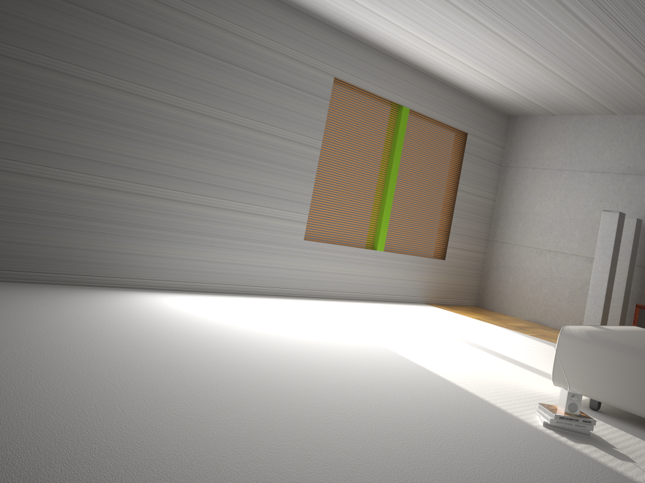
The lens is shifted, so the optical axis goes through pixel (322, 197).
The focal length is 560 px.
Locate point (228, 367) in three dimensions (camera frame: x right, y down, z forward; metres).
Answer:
(-0.55, 1.01, 3.28)

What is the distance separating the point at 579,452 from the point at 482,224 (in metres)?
6.09

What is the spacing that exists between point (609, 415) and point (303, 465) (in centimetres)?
263

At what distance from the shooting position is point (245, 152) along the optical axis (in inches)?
228

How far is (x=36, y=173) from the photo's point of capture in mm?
4484

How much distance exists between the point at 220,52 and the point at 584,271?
19.1 ft

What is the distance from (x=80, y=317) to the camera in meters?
3.79

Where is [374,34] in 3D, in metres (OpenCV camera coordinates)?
(0.60, -1.87, 6.40)

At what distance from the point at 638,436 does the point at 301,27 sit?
4788 millimetres

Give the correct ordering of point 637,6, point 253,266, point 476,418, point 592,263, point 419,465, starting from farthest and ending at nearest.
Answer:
point 592,263 > point 253,266 > point 637,6 > point 476,418 > point 419,465

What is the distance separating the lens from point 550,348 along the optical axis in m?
6.18

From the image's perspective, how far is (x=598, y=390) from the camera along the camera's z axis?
377 centimetres

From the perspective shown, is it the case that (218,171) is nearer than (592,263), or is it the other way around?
(218,171)

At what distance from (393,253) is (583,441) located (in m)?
4.43

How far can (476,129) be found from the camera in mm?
8481

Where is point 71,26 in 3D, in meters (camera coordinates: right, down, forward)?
(-2.05, -1.40, 4.55)

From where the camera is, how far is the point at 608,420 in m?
3.67

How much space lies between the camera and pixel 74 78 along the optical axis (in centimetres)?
460

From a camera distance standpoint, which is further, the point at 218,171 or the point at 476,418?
the point at 218,171

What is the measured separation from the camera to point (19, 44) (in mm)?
4313

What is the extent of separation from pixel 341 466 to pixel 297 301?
391 cm

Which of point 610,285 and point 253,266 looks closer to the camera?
point 253,266

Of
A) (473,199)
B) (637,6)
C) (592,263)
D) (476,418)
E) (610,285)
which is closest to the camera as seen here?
(476,418)
